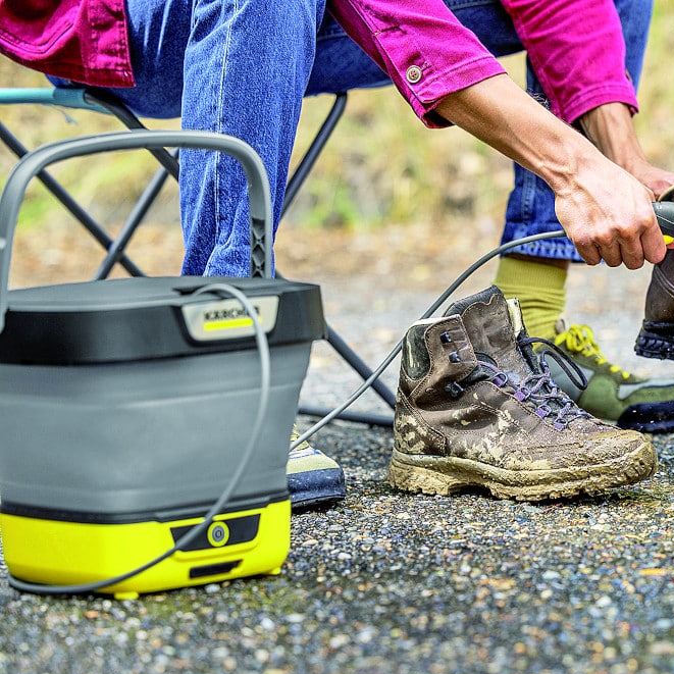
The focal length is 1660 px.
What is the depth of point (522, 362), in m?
1.854
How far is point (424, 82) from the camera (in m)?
1.745
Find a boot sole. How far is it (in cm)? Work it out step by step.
Position in the image: (511, 480)
Edges: (390, 476), (655, 472)
Span in the image = sqrt((655 - 390)^2 + (476 - 472)^2) = 265 px
Physical span ≈ 28.6 cm
Depth = focal length * physical span / span in the image = 1660 * 28.6 / 265 = 179.2 cm
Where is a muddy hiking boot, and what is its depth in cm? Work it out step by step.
Position in the image: (499, 414)
Edges: (401, 361), (633, 482)
Span in the image = sqrt((633 - 401)^2 + (482 - 361)^2) = 262 px
Physical span ≈ 28.6 cm
Depth = focal length * physical span / span in the image = 1660 * 28.6 / 262 = 181.2 cm
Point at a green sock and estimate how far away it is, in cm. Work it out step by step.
Position in the image: (533, 293)
Edges: (508, 256), (554, 337)
Span in the image = sqrt((554 - 508)^2 + (337 - 256)^2) = 93 px
Physical span ≈ 11.7 cm
Depth = focal length * physical span / span in the image = 1660 * 11.7 / 93 = 208.8 cm
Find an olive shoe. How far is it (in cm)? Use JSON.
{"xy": [625, 389], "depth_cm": 207.6}
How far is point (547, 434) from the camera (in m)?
1.791
